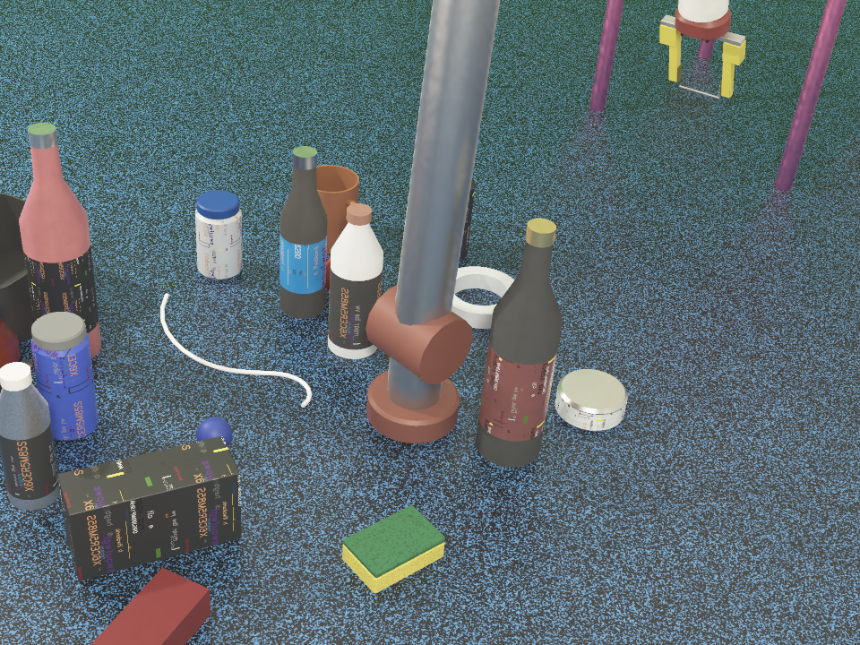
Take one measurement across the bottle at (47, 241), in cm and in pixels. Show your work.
Actual span ≈ 7.4 cm
Opposite edges: (22, 245), (89, 237)
Apparent span = √((89 − 22)² + (245 − 237)²) = 67 px
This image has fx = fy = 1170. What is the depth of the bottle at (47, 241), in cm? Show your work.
Depth = focal length × actual span / apparent span = 1170 × 7.4 / 67 = 129.2 cm
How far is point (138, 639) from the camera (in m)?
1.070
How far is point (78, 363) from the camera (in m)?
1.268
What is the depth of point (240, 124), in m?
1.984
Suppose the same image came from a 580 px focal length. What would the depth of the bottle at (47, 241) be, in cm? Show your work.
Depth = focal length × actual span / apparent span = 580 × 7.4 / 67 = 64.1 cm
